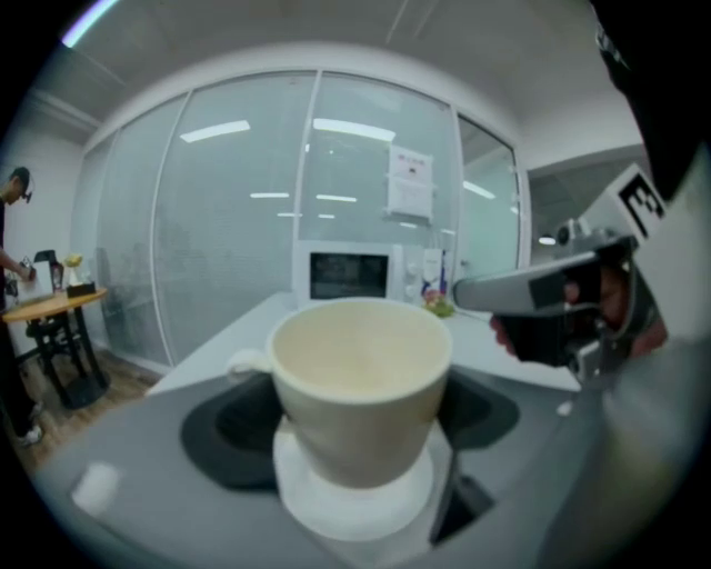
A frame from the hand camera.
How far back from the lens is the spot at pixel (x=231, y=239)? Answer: Approximately 0.80 metres.
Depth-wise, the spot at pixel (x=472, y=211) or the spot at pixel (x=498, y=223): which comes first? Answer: The spot at pixel (x=498, y=223).
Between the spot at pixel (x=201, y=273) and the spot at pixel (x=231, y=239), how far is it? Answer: Approximately 0.30 metres.
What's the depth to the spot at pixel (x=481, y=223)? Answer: Approximately 1.40 metres.
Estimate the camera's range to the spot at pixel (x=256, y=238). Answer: Approximately 0.83 metres.
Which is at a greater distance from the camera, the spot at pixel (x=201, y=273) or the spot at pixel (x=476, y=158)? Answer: The spot at pixel (x=476, y=158).
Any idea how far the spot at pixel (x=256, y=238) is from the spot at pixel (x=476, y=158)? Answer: Approximately 2.04 metres.
